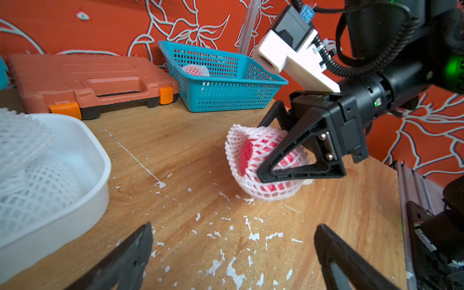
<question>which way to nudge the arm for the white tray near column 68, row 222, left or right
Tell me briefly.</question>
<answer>The answer is left.</answer>
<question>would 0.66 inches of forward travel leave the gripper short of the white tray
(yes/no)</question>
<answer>Yes</answer>
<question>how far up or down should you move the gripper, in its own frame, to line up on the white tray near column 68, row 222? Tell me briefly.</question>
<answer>You'd move 1.7 inches down.</answer>
